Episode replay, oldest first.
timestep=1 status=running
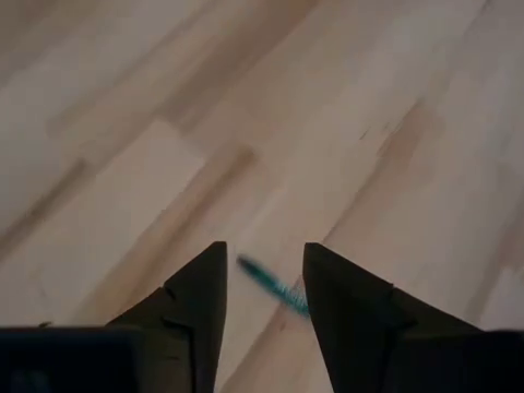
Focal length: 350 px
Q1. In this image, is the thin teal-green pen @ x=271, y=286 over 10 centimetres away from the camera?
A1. Yes

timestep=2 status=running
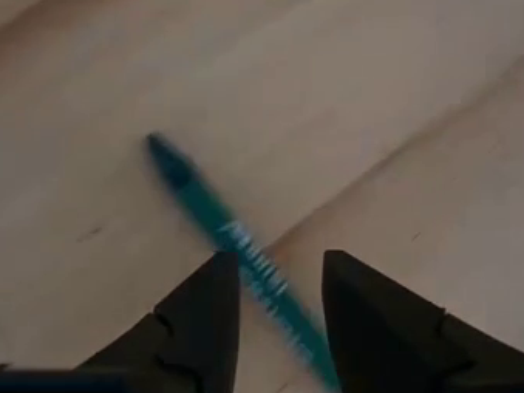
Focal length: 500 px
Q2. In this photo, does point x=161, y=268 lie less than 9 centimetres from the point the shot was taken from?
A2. No

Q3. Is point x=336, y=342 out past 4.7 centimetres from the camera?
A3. Yes

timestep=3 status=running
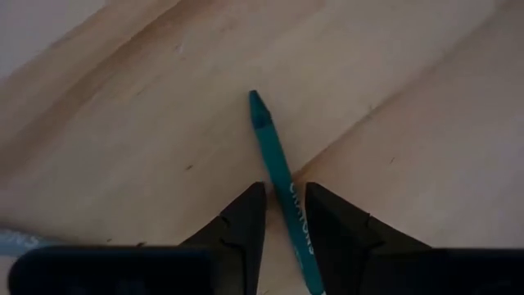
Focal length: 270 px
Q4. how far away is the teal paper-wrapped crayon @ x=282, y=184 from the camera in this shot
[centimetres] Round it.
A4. Roughly 11 centimetres

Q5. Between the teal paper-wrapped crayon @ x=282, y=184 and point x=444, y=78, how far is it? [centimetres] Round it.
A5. Roughly 9 centimetres

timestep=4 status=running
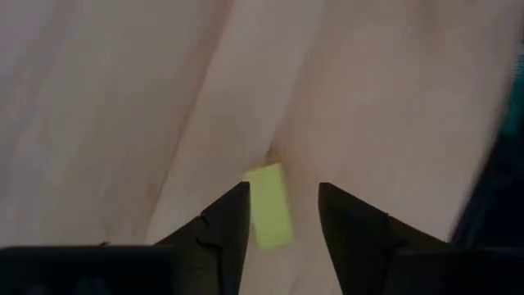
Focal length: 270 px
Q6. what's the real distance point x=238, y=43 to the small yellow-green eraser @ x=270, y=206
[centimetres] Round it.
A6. Roughly 9 centimetres

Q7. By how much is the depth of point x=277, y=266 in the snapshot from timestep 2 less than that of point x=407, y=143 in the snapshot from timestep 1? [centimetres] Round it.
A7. 15 centimetres

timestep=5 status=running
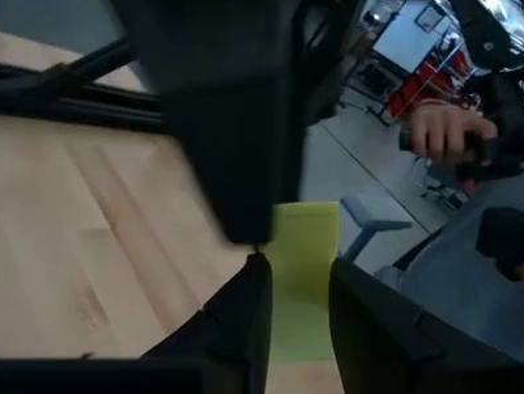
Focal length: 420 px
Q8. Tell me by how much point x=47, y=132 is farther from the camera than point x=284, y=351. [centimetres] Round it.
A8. Roughly 35 centimetres

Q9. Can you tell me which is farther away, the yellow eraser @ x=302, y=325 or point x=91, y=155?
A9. Point x=91, y=155

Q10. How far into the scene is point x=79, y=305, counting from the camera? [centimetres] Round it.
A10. Roughly 32 centimetres

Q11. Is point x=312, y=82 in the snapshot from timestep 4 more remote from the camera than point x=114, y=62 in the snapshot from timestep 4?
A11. Yes

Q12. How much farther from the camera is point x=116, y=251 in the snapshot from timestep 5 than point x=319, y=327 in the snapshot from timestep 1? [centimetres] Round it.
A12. 30 centimetres

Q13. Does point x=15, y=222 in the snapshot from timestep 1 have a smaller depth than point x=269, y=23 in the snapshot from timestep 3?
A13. No

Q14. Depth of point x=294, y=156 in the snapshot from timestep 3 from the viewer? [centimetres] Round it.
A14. Roughly 11 centimetres

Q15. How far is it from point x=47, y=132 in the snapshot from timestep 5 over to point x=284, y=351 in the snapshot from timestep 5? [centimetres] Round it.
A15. Roughly 43 centimetres

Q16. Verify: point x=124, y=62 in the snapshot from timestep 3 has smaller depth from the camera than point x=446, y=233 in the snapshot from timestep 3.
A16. Yes

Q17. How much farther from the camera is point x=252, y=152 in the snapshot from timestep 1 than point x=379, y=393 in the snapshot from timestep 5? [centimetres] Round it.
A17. 16 centimetres

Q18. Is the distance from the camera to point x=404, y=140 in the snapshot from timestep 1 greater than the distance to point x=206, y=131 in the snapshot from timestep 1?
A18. Yes

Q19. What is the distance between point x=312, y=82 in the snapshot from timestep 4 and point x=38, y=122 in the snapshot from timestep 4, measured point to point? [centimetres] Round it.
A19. Roughly 14 centimetres

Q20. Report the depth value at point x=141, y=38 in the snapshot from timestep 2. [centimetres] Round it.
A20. Roughly 12 centimetres

